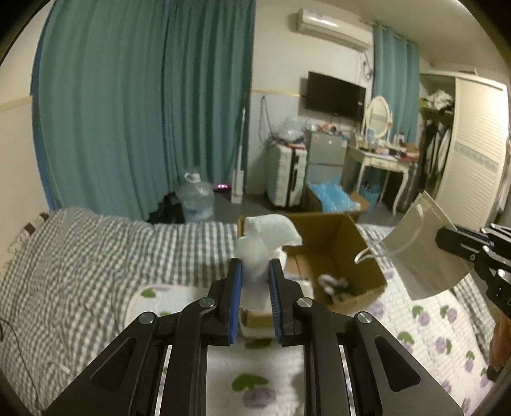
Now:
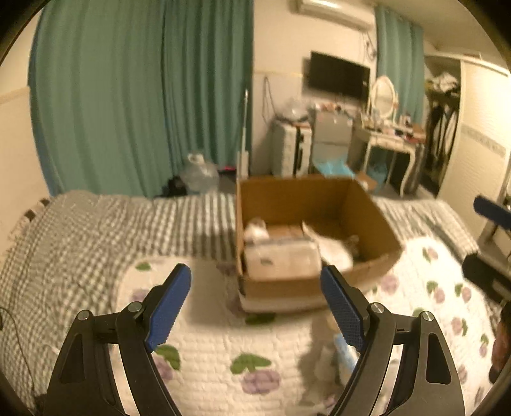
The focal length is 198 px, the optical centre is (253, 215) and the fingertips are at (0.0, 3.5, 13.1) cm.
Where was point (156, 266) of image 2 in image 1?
[160, 294]
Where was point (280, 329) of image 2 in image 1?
[276, 352]
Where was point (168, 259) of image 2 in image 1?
[171, 287]
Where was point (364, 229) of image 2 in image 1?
[354, 265]
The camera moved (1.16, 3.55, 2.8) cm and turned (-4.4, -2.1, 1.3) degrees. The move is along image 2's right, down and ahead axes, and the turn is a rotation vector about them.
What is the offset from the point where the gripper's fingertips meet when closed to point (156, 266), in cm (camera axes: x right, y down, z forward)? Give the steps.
Same point in image 1: (160, 294)
Lens distortion: too large to triangulate
Depth by eye ≈ 30.2 cm
Right of the camera ≈ -16.7 cm
Down from the camera ≈ 8.8 cm
Offset = (right, down, depth) - fingertips = (-16.7, 8.8, 30.2) - (0.0, 3.5, 13.1) = (-16.7, 5.3, 17.1) cm
Would the fingertips close on that exact spot? no
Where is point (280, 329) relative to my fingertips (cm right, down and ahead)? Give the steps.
Same point in image 1: (276, 352)
Lens distortion: too large to triangulate
Depth by eye ≈ 24.0 cm
Right of the camera ≈ 3.8 cm
Down from the camera ≈ 15.8 cm
Offset = (right, down, depth) - fingertips = (3.8, 15.8, 24.0) - (0.0, 3.5, 13.1) = (3.8, 12.3, 10.9) cm
Would the fingertips close on that exact spot? no
